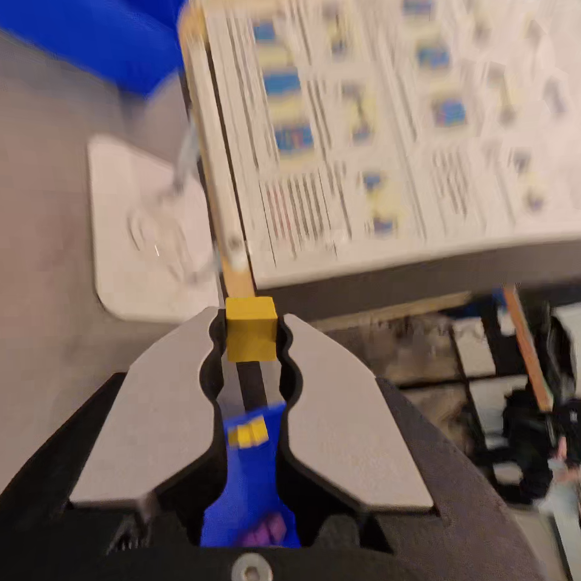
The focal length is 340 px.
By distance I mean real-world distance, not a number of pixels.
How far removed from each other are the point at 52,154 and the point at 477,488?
456 mm

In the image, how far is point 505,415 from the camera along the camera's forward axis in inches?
138.06

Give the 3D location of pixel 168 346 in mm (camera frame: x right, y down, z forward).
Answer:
(-38, 18, 101)

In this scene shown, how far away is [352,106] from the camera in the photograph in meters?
0.342

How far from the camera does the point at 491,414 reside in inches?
159.48

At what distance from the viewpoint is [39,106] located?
1.221ft

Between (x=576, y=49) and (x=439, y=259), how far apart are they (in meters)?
0.312

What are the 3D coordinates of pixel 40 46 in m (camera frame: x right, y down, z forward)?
(-0.284, -0.271, 0.396)

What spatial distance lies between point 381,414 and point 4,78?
0.483 metres

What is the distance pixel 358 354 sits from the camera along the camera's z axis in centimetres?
246.9

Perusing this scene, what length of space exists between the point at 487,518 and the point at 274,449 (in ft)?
1.474

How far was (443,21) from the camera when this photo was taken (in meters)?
0.381

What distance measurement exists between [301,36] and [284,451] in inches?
15.40

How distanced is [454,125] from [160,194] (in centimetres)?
33.7

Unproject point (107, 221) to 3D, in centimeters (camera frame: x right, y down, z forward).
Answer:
(-21.1, -7.7, 38.3)

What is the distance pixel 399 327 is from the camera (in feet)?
10.616

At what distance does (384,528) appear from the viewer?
0.057 meters

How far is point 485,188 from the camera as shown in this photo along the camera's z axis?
335 millimetres
